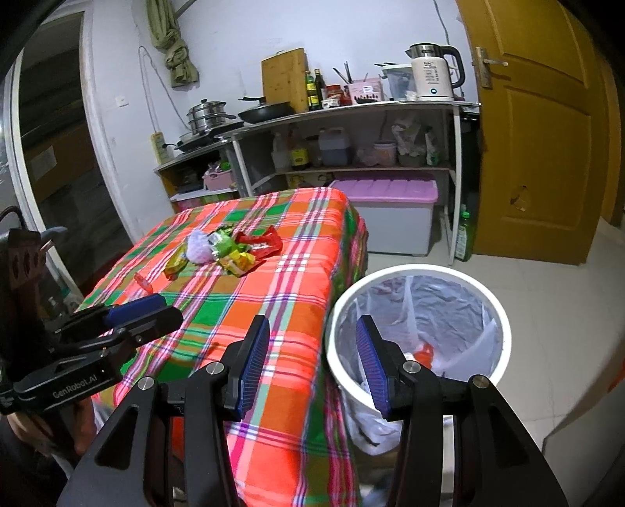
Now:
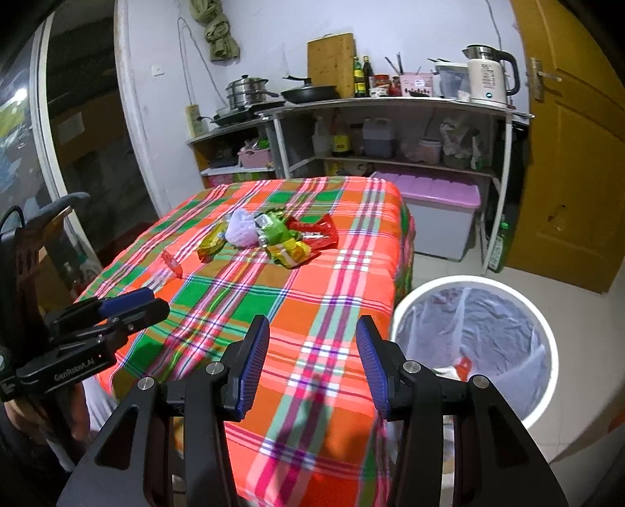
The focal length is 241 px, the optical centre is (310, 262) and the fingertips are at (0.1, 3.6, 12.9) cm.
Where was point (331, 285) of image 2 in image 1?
[271, 286]
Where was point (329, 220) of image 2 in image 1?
[273, 230]
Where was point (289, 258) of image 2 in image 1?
[236, 267]
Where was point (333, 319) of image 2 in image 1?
[272, 314]
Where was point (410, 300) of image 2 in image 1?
[350, 293]
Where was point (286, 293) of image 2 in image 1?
[235, 297]
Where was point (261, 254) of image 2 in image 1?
[217, 268]
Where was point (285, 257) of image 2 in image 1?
[233, 267]
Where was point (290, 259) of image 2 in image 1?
[238, 268]
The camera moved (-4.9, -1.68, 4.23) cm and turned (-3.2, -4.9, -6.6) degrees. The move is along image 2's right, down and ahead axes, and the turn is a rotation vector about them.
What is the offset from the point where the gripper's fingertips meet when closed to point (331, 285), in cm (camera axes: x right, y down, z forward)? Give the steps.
In image 1: (271, 286)
Lens distortion: small
Corrected for the turn = (271, 286) rotated by (3.2, 4.9, 6.6) degrees = (290, 269)
Disparity in x = 290 − 331 = -41 px
Pixels from centre = 290 − 310 = -20 px
Depth = (focal length × move right − pixels from centre × move ahead) / disparity = (241 × (-4.9) − (-20) × 4.23) / (-41) = (-1180.9 − (-84.6)) / (-41) = -1096.3 / (-41) = 26.7 cm
Right of the camera = (x − centre x) × depth / focal length = (331 − 310) × 26.7 / 241 = 2.3 cm
Down from the camera = (y − centre y) × depth / focal length = (285 − 262) × 26.7 / 241 = 2.5 cm
Offset = (right, down, depth) − fingertips = (2.3, 2.5, 26.7) − (0.1, 3.6, 12.9) = (2.2, -1.1, 13.8) cm
If I closed now, would that point be between the fingertips? no
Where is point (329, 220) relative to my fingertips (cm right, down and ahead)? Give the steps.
In image 1: (273, 230)
Lens distortion: small
Corrected for the turn = (273, 230) rotated by (3.2, 4.9, 6.6) degrees = (298, 214)
Disparity in x = 298 − 329 = -31 px
Pixels from centre = 298 − 310 = -12 px
Depth = (focal length × move right − pixels from centre × move ahead) / disparity = (241 × (-4.9) − (-12) × 4.23) / (-31) = (-1180.9 − (-50.76)) / (-31) = -1130.14 / (-31) = 36.5 cm
Right of the camera ≈ 2.8 cm
Down from the camera ≈ -6.5 cm
Offset = (right, down, depth) − fingertips = (2.8, -6.5, 36.5) − (0.1, 3.6, 12.9) = (2.7, -10.1, 23.6) cm
If I closed now, would that point be between the fingertips? no
